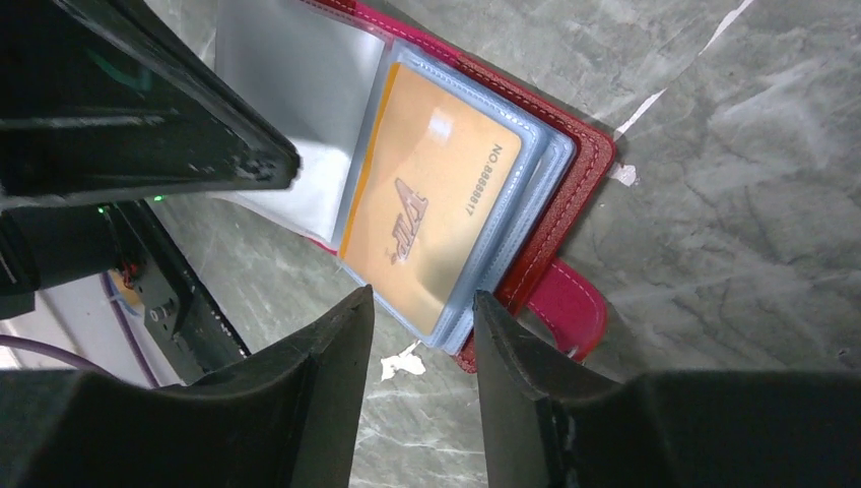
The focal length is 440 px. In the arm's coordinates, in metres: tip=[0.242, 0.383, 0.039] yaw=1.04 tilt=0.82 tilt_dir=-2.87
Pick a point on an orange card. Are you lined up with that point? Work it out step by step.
Orange card: pixel (437, 214)
Going straight down, the gripper lands at: (440, 286)
Error right in the image ≈ -0.003 m
Error up in the image ≈ 0.026 m
Image right, in the arm's axes = (cos(yaw), sin(yaw)) = (cos(1.04), sin(1.04)) = (0.506, 0.862)
Image up, in the arm's axes = (-sin(yaw), cos(yaw)) = (-0.862, 0.506)
Move = error right × image right + error up × image up = -0.003 × (0.506, 0.862) + 0.026 × (-0.862, 0.506) = (-0.024, 0.011) m
Goal = tip + move = (0.242, 0.383) + (-0.024, 0.011) = (0.218, 0.394) m
Length of the move = √((-0.024)² + 0.011²) = 0.026 m
Lined up (within 0.02 m)? 0.026 ≥ 0.02, so no
